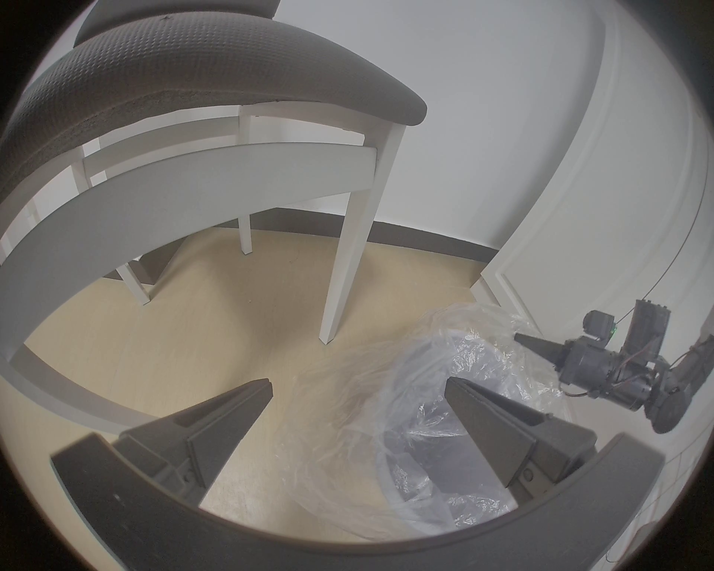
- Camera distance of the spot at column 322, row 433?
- 29.4 centimeters
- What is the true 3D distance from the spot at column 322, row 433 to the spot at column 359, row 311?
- 30.2 centimeters
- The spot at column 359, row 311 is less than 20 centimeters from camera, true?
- no
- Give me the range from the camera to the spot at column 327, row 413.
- 32.1 centimeters
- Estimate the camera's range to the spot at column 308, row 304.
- 48.0 centimeters
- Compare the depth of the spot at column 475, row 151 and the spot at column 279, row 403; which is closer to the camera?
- the spot at column 279, row 403
